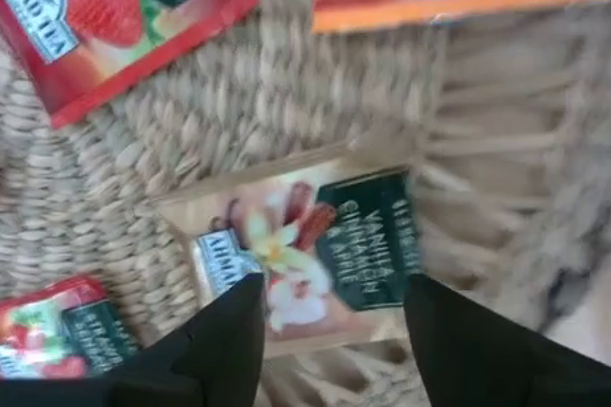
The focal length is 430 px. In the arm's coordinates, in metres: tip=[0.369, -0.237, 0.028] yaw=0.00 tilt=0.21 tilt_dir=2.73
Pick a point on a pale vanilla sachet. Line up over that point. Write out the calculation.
Pale vanilla sachet: at (306, 259)
Spot straight below the gripper: (343, 253)
Error right in the picture ≈ -0.012 m
Error up in the picture ≈ -0.003 m
Picture right, in the arm's axes = (cos(yaw), sin(yaw)) = (cos(0.00), sin(0.00)) = (1.000, 0.000)
Picture up, in the arm's axes = (-sin(yaw), cos(yaw)) = (0.000, 1.000)
Move = error right × picture right + error up × picture up = -0.012 × (1.000, 0.000) + (-0.003) × (0.000, 1.000) = (-0.012, -0.003) m
Target = tip + move = (0.369, -0.237) + (-0.012, -0.003) = (0.357, -0.240) m
Length of the move = √((-0.012)² + (-0.003)²) = 0.012 m
Lined up before moving (within 0.02 m)? 0.012 < 0.02, so yes
